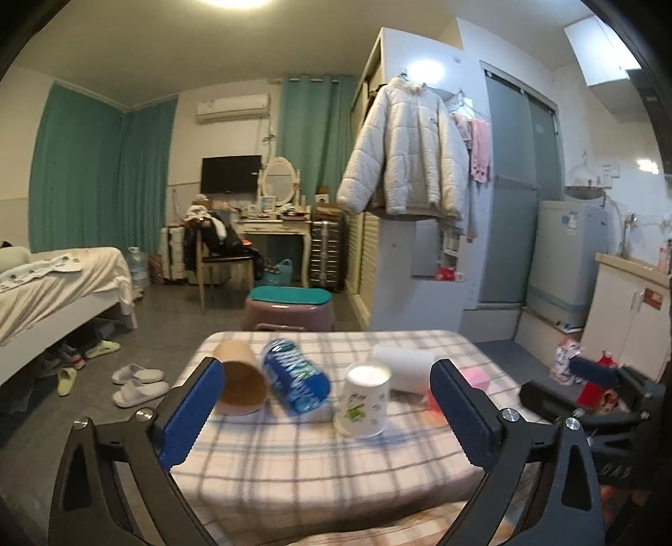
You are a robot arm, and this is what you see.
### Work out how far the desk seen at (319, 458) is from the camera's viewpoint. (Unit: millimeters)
The desk seen at (319, 458) sits about 247 millimeters away.

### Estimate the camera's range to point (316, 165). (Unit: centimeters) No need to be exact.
260 centimeters, roughly.

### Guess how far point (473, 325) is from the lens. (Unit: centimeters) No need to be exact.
153 centimeters or so.

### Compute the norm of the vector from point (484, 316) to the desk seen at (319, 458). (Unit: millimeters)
I'd say 1672 millimeters.

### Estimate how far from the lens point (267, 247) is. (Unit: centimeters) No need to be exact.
Point (267, 247) sits about 263 centimeters away.

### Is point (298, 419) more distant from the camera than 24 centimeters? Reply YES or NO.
YES

